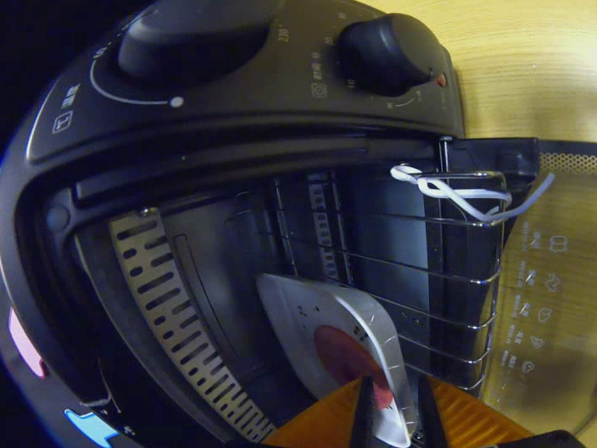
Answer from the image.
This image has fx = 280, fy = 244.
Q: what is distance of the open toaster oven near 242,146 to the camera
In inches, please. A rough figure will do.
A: ~3in
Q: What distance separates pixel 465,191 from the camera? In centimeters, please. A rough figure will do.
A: ~9cm
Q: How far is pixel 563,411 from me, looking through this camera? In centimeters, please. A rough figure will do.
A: ~8cm
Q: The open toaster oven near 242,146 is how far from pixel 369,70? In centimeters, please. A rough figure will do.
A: ~5cm
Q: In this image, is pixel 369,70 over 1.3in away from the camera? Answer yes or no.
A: yes
